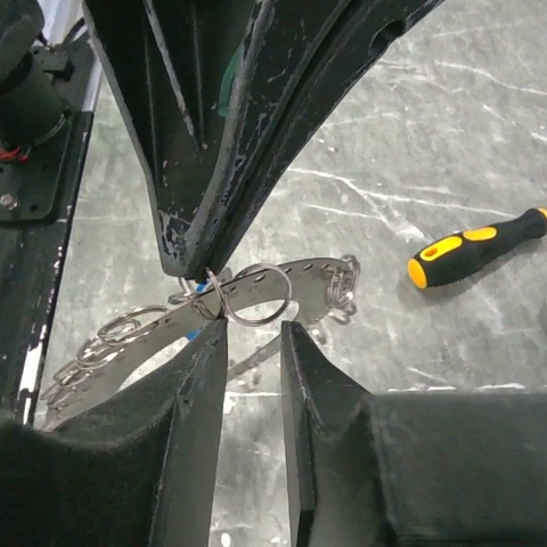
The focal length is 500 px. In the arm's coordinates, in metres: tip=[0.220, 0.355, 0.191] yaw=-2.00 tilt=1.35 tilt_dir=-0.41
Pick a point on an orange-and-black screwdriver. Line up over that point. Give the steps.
Orange-and-black screwdriver: at (464, 251)
Spot straight below the gripper: (294, 433)
Offset right in the image ≈ 0.113 m
Offset up in the image ≈ 0.104 m
Image right, in the arm's axes = (cos(yaw), sin(yaw)) = (cos(-2.00), sin(-2.00)) = (-0.416, -0.909)
Image up, in the arm's axes = (-sin(yaw), cos(yaw)) = (0.909, -0.416)
Move = offset right × image right + offset up × image up = 0.113 × (-0.416, -0.909) + 0.104 × (0.909, -0.416) = (0.048, -0.146) m
Target = tip + move = (0.220, 0.355) + (0.048, -0.146) = (0.268, 0.209) m
Distance to move = √(0.048² + (-0.146)²) = 0.154 m
Already lined up (within 0.02 m)? 0.154 ≥ 0.02, so no
